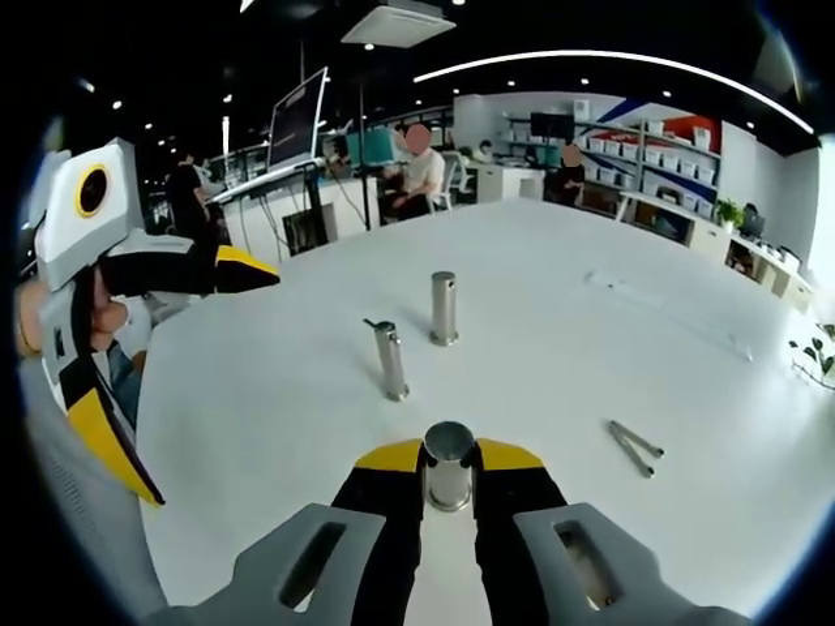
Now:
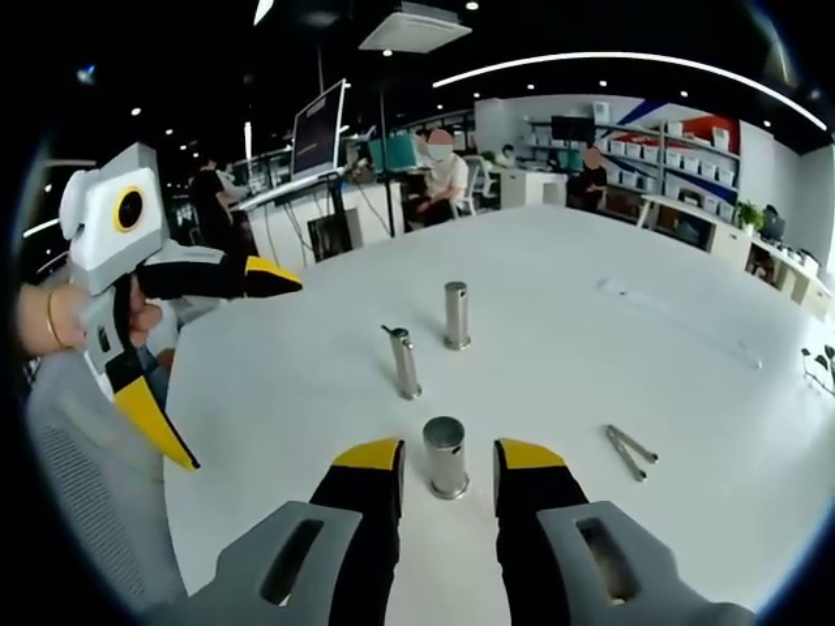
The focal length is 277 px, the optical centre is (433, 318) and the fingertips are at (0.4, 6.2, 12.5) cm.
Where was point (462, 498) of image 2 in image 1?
[464, 509]
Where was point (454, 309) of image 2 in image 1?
[441, 301]
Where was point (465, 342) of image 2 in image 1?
[452, 337]
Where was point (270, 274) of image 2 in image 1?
[243, 265]
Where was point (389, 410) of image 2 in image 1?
[376, 412]
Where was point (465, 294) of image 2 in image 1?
[453, 284]
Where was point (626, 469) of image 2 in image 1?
[633, 465]
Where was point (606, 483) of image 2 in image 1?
[612, 480]
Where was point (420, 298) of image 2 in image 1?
[402, 291]
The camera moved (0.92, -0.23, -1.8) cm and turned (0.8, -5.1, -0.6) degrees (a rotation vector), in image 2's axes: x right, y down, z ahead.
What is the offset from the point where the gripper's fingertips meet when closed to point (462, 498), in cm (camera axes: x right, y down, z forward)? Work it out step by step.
In image 1: (464, 509)
Lens distortion: noticeable, but triangulation still works here
With the camera's turn undone = (464, 509) rotated by (-0.8, 5.1, 0.6) degrees = (488, 518)
Parallax in x = 488 - 462 = 26 px
Pixels from centre = 488 - 433 = 55 px
Depth = (focal length · move right - pixels from centre · move ahead) / parallax = (277 · 0.92 - 55 · (-1.8)) / 26 = (254.84 - (-99)) / 26 = 353.84 / 26 = 13.6 cm
Right of the camera ≈ 1.7 cm
Down from the camera ≈ 10.5 cm
Offset = (right, down, depth) - fingertips = (1.7, 10.5, 13.6) - (0.4, 6.2, 12.5) = (1.3, 4.3, 1.1) cm
Between the fingers? no
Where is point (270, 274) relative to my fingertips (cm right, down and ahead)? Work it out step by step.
In image 1: (243, 265)
Lens distortion: too large to triangulate
Estimated depth ≈ 17.0 cm
Right of the camera ≈ -11.5 cm
Down from the camera ≈ -3.1 cm
Offset = (right, down, depth) - fingertips = (-11.5, -3.1, 17.0) - (0.4, 6.2, 12.5) = (-11.9, -9.3, 4.5) cm
Between the fingers? no
